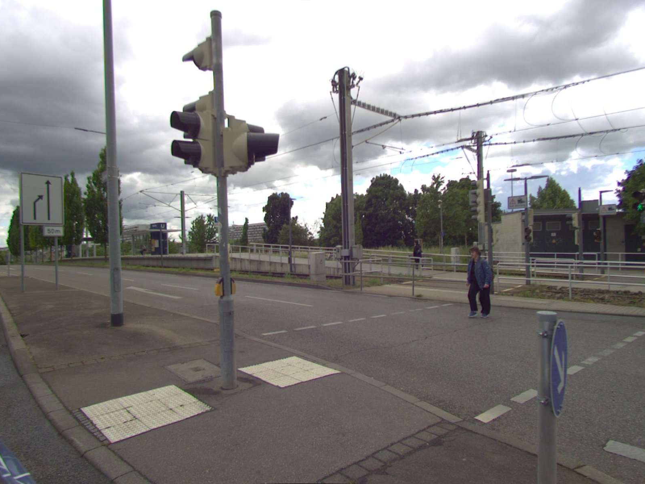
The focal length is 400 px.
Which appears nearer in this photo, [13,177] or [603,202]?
[13,177]

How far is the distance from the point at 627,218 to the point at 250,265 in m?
25.2

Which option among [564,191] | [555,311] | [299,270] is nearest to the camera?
[555,311]

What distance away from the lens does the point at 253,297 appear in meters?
12.6

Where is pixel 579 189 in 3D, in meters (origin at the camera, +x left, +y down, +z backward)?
(-11.19, -2.23, -17.94)

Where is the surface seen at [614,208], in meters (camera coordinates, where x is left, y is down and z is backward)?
(-14.06, -1.56, -19.90)

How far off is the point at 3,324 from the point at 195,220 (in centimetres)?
5813

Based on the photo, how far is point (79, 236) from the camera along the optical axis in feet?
144

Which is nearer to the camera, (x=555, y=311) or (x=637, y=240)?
(x=555, y=311)

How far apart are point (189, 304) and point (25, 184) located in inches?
269

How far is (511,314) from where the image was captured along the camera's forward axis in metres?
9.39

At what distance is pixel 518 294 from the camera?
1293 centimetres

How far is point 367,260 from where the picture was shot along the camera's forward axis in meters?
15.6

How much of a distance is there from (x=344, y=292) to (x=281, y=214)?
53.6 metres

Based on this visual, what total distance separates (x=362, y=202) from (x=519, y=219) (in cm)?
2629

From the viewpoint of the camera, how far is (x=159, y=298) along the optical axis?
12124 mm

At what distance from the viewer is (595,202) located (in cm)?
1768

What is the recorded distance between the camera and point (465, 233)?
4077 cm

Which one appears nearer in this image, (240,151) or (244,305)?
(240,151)

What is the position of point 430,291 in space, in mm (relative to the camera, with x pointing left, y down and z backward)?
(-3831, 1695, -14424)

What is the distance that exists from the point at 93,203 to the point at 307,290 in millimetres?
30232

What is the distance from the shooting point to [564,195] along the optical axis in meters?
44.6

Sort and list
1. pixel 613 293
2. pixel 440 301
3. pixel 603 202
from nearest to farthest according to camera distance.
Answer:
pixel 440 301 < pixel 613 293 < pixel 603 202
